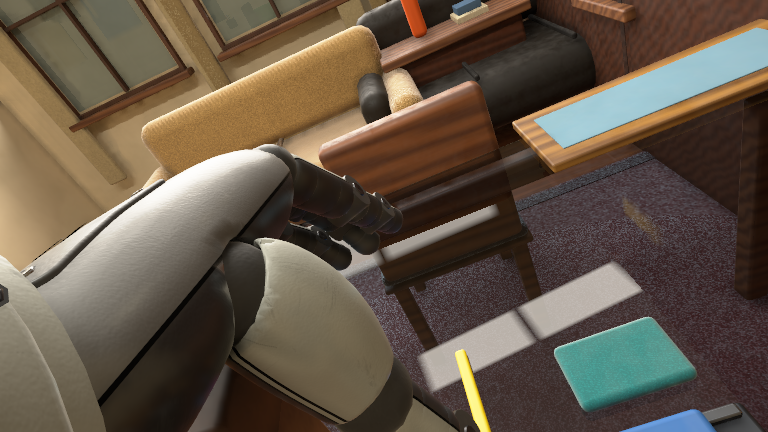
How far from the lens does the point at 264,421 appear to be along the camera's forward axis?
13.3 centimetres

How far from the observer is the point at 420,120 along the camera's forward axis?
98.8 centimetres

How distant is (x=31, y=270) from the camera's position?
0.060 meters

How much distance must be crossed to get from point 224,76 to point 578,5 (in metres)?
2.525

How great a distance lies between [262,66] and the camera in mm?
3524

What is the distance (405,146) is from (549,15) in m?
1.851

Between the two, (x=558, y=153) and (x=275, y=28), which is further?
(x=275, y=28)

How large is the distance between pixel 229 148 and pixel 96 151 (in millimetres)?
1786

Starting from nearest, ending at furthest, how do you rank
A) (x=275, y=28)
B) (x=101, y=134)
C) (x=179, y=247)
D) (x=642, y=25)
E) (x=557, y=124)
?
1. (x=179, y=247)
2. (x=557, y=124)
3. (x=642, y=25)
4. (x=275, y=28)
5. (x=101, y=134)

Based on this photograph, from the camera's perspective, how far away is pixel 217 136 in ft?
8.225

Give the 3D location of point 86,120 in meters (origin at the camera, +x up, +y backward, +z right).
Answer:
(0.741, -3.449, -2.309)

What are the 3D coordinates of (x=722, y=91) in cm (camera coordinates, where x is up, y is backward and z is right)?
(23.4, -83.7, 63.7)

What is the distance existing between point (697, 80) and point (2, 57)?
4.136 m

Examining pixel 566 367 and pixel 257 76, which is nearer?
pixel 566 367

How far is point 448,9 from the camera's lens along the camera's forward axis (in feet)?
8.080

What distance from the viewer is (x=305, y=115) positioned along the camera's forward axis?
2.491m

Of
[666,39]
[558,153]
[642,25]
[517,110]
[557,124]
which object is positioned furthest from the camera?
[517,110]

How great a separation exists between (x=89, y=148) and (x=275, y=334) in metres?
4.260

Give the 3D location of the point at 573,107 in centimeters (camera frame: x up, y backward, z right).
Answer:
(24.3, -99.7, 42.5)

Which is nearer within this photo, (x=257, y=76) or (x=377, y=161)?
(x=377, y=161)

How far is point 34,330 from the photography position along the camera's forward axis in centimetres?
4.4

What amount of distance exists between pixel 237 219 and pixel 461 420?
0.236 feet

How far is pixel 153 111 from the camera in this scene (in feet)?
11.908
